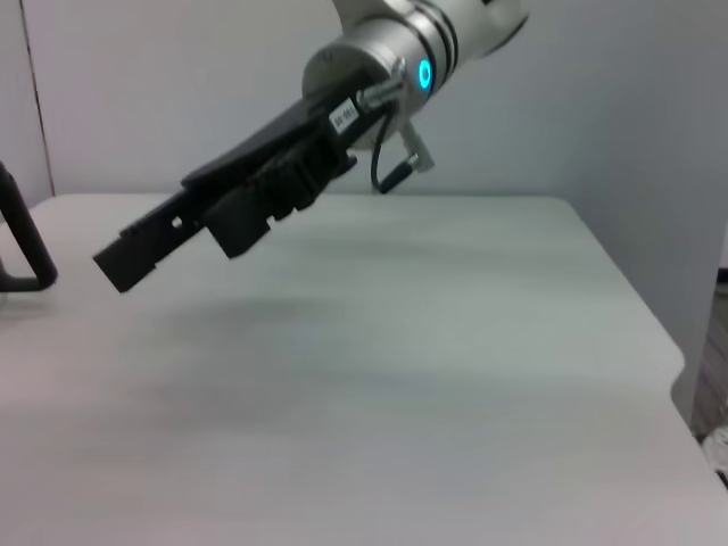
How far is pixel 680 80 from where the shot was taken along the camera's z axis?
723 mm

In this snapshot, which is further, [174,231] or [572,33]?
[572,33]

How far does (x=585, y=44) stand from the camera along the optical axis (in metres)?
0.724

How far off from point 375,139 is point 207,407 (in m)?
0.169

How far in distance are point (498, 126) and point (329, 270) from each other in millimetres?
309

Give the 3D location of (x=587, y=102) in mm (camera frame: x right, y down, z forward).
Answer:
(246, -187, 745)

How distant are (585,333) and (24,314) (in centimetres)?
39.0

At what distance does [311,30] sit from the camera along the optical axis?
0.756 metres

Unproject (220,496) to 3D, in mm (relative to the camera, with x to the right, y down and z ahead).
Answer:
(-60, 97, 308)

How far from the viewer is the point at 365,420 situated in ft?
1.186

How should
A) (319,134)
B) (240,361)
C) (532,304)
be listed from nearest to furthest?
(319,134) < (240,361) < (532,304)

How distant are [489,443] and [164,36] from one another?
24.50 inches

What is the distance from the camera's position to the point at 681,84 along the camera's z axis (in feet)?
2.378

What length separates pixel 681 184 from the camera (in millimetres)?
763

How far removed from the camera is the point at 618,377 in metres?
0.400

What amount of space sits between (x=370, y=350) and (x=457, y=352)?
0.055 metres

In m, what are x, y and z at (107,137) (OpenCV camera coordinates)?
(-0.294, -0.166, 0.825)

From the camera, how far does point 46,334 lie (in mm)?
468

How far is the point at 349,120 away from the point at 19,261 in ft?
1.299

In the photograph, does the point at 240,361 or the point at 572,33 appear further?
the point at 572,33

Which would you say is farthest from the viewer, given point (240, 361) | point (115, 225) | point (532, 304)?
point (115, 225)

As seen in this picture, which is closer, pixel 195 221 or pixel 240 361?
pixel 195 221

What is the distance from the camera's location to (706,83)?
28.39 inches
